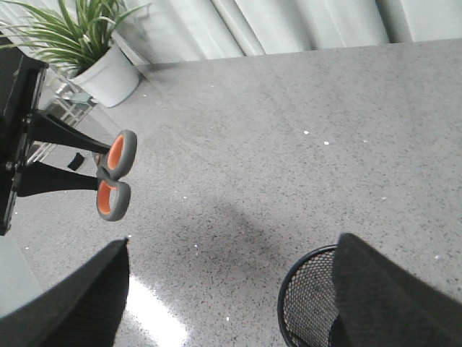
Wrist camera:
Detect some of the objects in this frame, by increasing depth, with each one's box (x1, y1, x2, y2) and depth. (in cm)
- black mesh cup: [278, 245, 338, 347], 28.5 cm
- green potted plant: [0, 0, 143, 107], 98.3 cm

